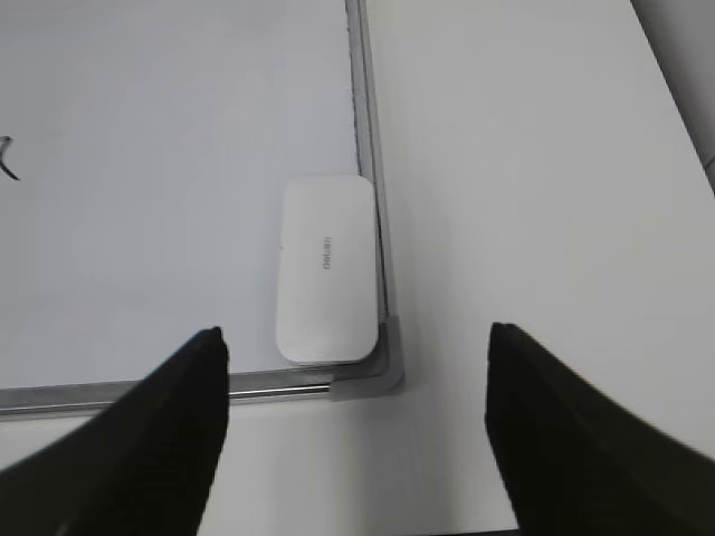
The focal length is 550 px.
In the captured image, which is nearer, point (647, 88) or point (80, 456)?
point (80, 456)

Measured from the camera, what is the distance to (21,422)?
330 millimetres

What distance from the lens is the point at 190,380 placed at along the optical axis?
0.314 ft

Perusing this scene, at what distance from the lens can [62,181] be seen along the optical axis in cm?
40.9

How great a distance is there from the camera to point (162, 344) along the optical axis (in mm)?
349

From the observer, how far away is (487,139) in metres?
0.428

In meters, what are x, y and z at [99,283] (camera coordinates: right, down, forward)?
(-0.174, 0.024, 0.369)

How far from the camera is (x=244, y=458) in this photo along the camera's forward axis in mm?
320

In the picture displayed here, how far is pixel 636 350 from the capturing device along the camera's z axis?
348mm

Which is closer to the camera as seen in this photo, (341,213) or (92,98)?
(341,213)

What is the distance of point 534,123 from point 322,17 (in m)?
0.210

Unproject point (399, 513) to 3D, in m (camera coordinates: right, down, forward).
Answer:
(0.022, 0.148, 0.307)

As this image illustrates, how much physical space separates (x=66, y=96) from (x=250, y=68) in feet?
0.491

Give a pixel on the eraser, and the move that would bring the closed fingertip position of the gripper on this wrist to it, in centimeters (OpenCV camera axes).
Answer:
[326,269], offset (-2.0, -1.2, 21.9)

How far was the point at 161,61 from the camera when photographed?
467 millimetres

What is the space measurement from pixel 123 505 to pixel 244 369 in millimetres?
277

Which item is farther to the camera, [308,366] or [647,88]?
[647,88]

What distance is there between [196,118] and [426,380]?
0.269 m
